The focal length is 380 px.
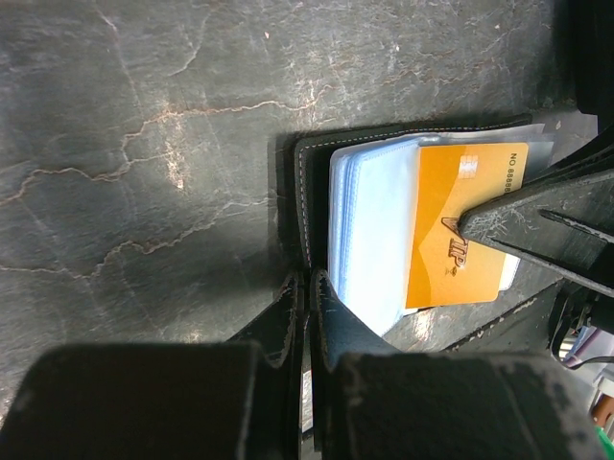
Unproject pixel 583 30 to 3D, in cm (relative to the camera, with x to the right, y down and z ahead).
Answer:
(15.6, -11.6, 21.4)

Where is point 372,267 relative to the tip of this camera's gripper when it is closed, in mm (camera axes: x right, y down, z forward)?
(27, -4, 11)

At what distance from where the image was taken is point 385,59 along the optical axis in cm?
14.4

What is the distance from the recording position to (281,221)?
0.14m

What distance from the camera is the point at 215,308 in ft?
0.44

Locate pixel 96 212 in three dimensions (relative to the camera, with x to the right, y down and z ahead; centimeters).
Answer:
(-5.8, -0.5, 10.1)

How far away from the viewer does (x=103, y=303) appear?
0.360ft

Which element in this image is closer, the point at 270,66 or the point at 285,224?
the point at 270,66

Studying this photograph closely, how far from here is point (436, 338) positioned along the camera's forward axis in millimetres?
248

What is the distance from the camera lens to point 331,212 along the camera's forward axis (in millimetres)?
140

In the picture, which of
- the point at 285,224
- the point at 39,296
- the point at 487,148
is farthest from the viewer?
the point at 487,148

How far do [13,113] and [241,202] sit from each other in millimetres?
63

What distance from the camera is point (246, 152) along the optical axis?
12.2 centimetres

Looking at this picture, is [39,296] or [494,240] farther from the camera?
[494,240]

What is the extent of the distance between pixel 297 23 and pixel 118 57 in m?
0.06

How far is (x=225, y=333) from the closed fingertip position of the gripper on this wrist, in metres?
0.04

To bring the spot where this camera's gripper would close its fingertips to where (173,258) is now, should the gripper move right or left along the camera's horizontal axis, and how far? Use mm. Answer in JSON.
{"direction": "left", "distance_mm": 42}

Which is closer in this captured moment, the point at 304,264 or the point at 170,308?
the point at 170,308

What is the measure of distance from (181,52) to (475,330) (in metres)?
0.27

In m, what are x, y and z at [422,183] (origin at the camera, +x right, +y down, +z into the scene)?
(0.049, -0.021, 0.168)

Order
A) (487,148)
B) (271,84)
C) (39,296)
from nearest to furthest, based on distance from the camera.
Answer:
(39,296), (271,84), (487,148)

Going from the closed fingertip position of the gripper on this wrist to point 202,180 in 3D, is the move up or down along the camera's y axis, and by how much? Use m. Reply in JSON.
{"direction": "up", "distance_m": 0.035}

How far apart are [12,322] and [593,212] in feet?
0.73

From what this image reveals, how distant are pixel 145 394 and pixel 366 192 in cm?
11.8

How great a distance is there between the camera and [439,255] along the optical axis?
0.605 feet

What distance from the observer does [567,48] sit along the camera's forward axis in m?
0.23
